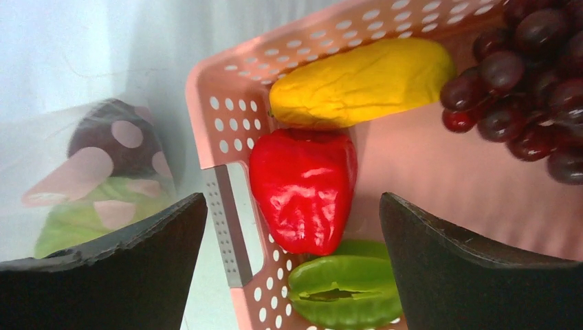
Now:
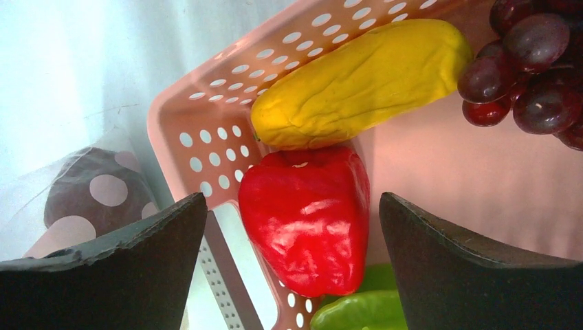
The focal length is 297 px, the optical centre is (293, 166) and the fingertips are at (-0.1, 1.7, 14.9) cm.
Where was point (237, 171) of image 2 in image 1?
[249, 139]
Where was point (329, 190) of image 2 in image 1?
[325, 162]
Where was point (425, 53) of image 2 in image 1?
[418, 67]
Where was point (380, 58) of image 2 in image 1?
[383, 65]
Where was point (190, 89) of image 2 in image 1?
[227, 61]
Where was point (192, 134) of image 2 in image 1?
[219, 99]
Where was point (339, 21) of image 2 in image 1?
[356, 29]
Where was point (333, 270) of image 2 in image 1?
[316, 230]
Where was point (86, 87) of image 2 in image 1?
[118, 46]
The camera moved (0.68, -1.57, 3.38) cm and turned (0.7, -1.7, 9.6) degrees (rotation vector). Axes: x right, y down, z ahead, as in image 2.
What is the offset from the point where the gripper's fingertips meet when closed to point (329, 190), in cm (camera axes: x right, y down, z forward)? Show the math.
In image 1: (325, 162)
Lens distortion: small
With the camera's turn undone = (325, 162) rotated by (-0.7, 1.7, -9.6) degrees = (333, 160)
Disparity in y = 160 − 190 = -30 px
Pixels from centre = 160 − 166 = -6 px
Depth = (focal length × move down − pixels from centre × move ahead) ÷ disparity = (297 × (-1.57) − (-6) × 3.38) ÷ (-30) = (-466.29 − (-20.28)) ÷ (-30) = -446.01 ÷ (-30) = 14.9 cm
Right of the camera = (x − centre x) × depth ÷ focal length = (329 − 293) × 14.9 ÷ 297 = 1.8 cm
Down from the camera = (y − centre y) × depth ÷ focal length = (190 − 166) × 14.9 ÷ 297 = 1.2 cm
From the fingertips = (right, down, depth) − fingertips = (1.8, 1.2, 14.9) − (-0.1, 1.7, 14.9) = (1.9, -0.5, 0.0) cm
Would closing now pinch that exact spot? yes
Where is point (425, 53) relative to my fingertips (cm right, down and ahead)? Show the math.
In image 1: (418, 67)
Lens distortion: small, but the point shifts too little to triangulate reliably
Estimated depth ≈ 13.3 cm
Right of the camera = (x − centre x) × depth ÷ focal length = (425 − 293) × 13.3 ÷ 297 = 5.9 cm
Down from the camera = (y − centre y) × depth ÷ focal length = (53 − 166) × 13.3 ÷ 297 = -5.1 cm
From the fingertips = (right, down, depth) − fingertips = (5.9, -5.1, 13.3) − (-0.1, 1.7, 14.9) = (6.0, -6.8, -1.6) cm
Would closing now pinch that exact spot? no
